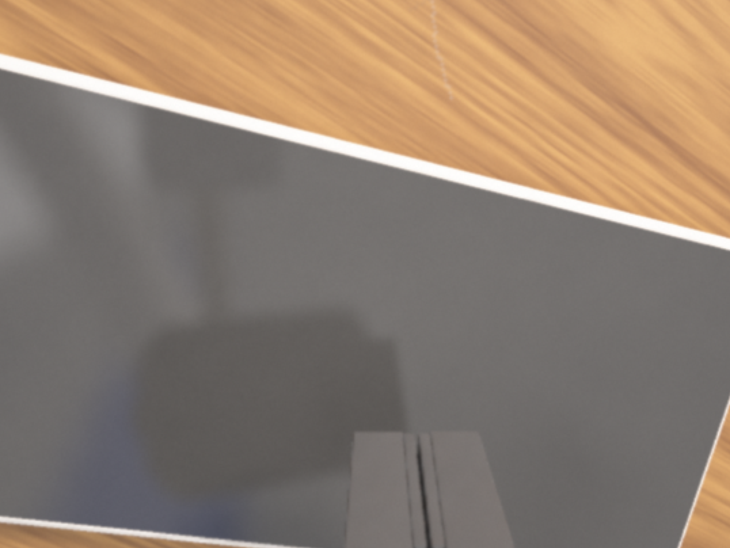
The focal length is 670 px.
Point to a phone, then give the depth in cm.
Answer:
[291,324], 11.7 cm

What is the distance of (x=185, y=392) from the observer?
0.12 metres

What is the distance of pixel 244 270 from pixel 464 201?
4.1 cm

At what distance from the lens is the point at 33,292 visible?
0.11m

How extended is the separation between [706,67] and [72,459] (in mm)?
139

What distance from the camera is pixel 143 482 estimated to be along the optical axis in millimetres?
117

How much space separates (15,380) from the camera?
10.9 cm

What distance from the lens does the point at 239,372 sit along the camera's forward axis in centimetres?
11.6

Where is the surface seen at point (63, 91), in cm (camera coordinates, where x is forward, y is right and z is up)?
(10.2, -4.6, 2.8)

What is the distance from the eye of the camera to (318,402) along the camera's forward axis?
12.1 centimetres

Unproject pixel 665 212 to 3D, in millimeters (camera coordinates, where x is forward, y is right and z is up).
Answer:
(137, 61, 13)

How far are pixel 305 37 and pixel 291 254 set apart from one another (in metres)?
0.04

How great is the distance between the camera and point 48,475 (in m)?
0.11

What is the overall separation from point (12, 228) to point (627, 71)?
11.3 centimetres

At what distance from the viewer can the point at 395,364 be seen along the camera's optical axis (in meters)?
0.12
